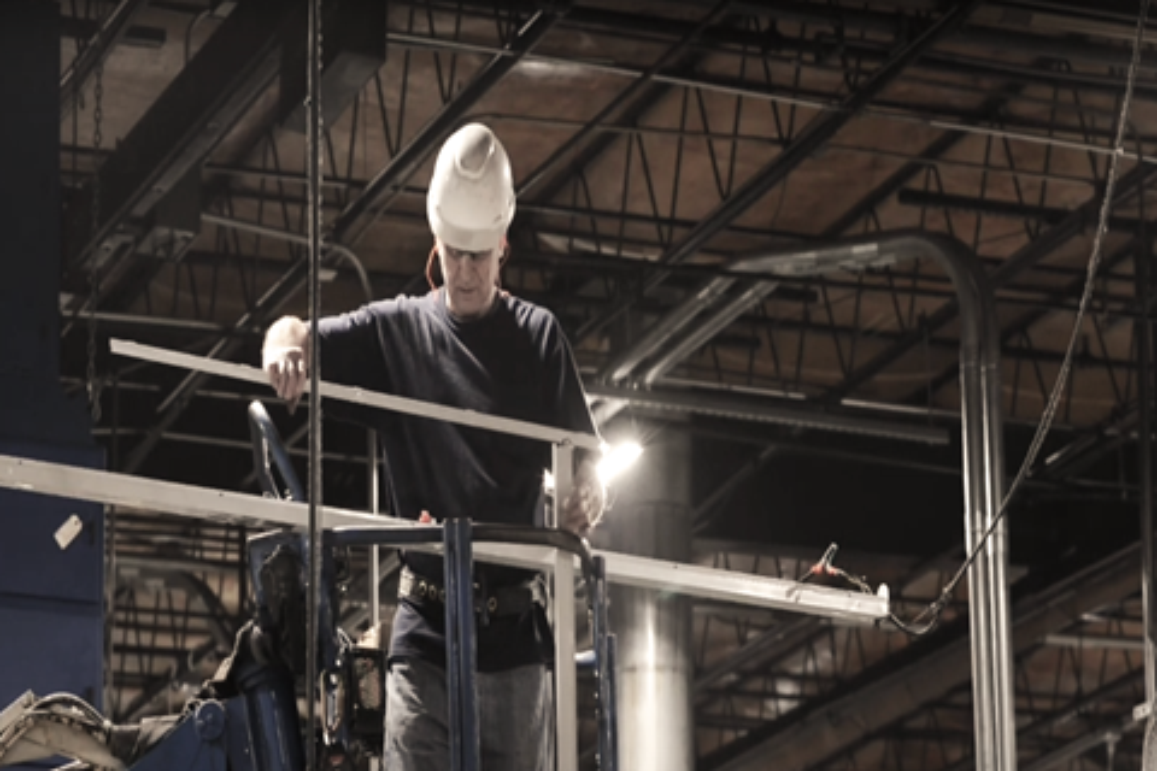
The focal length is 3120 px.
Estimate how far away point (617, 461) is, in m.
14.943
